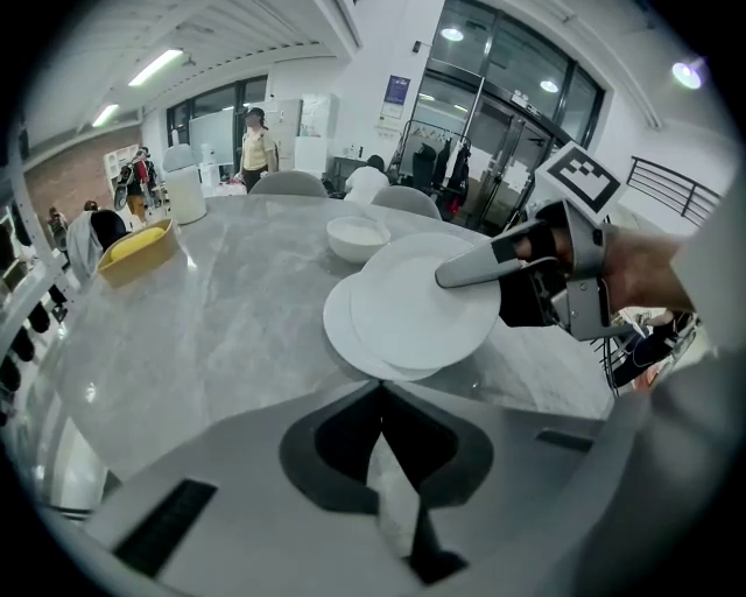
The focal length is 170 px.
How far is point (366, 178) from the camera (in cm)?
179.4
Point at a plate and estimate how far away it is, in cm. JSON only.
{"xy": [415, 324], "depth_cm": 16.0}
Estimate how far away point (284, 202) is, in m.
0.429
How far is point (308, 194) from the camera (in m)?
0.503
